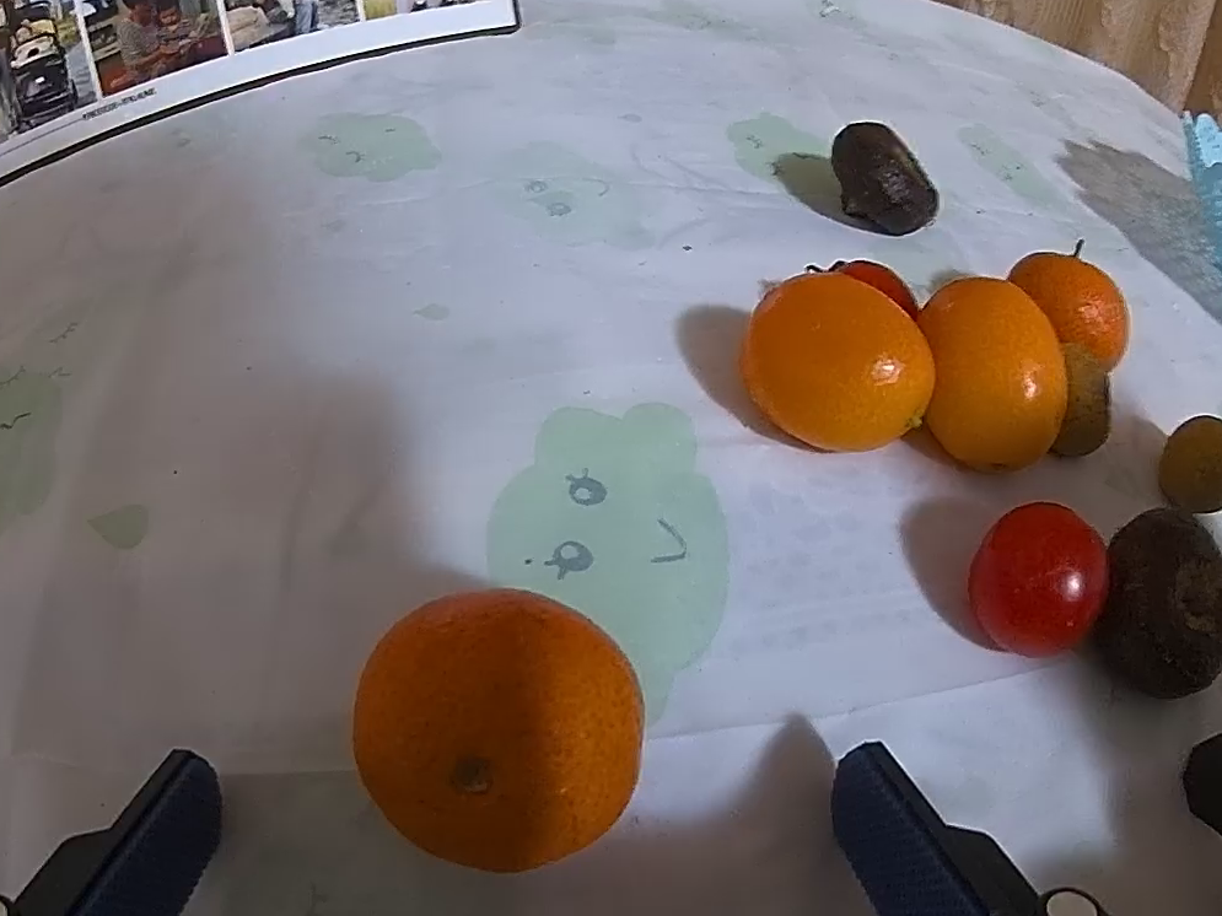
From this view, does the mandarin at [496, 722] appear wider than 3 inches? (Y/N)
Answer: N
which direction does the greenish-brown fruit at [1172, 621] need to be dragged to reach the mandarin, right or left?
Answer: left
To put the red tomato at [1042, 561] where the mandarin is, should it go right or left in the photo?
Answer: left
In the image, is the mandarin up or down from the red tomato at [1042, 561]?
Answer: down
